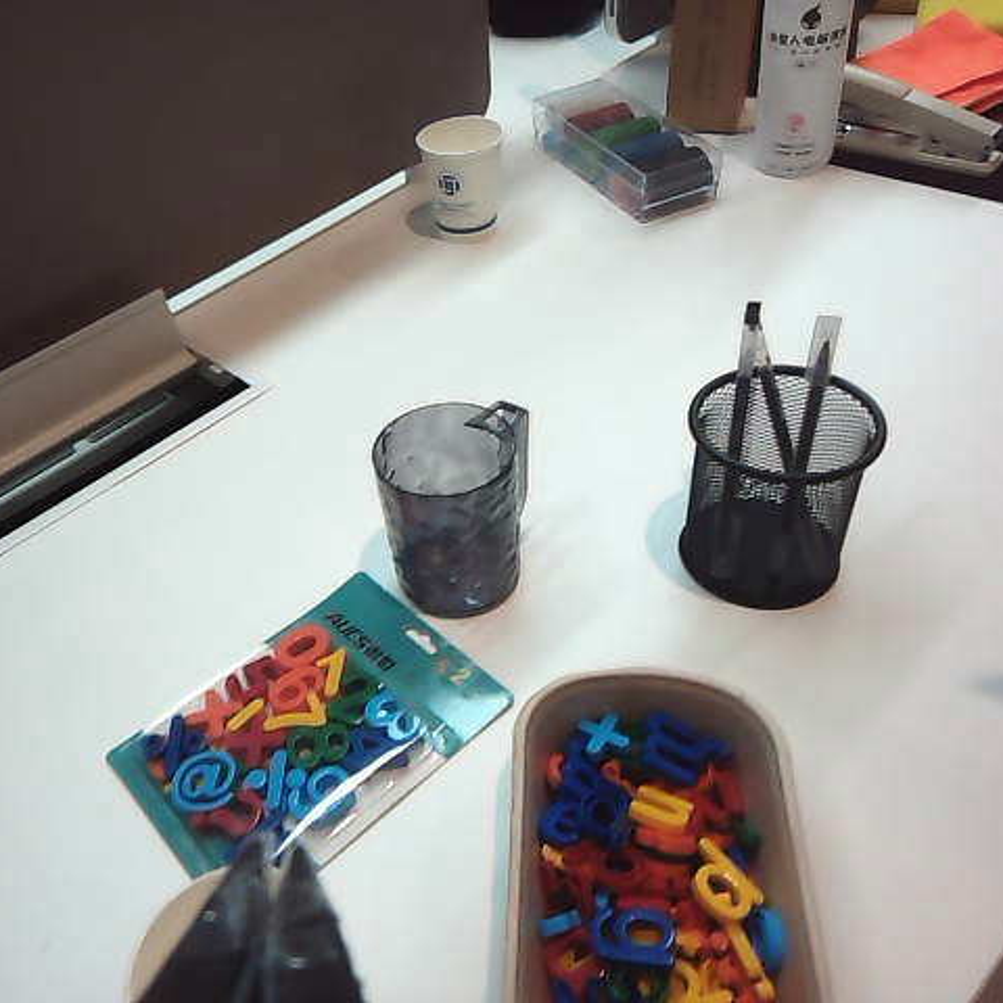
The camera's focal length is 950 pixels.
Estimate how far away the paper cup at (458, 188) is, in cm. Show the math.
Physical span ≈ 9.8 cm
Endpoints: (458, 118), (458, 235)
Span in pixels = 235 − 118 = 117 px
Distance = focal length × physical span ÷ span in pixels = 950 × 9.8 ÷ 117 = 79.6 cm
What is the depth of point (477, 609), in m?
0.534
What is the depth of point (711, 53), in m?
0.872
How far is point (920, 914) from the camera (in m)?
0.390
